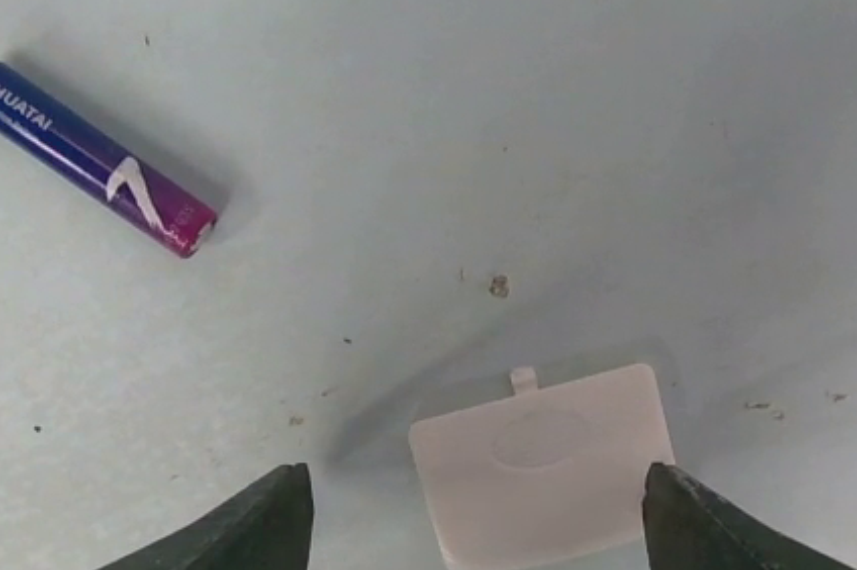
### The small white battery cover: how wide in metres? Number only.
0.051

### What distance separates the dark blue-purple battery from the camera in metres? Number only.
0.129

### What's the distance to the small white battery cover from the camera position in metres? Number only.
0.160

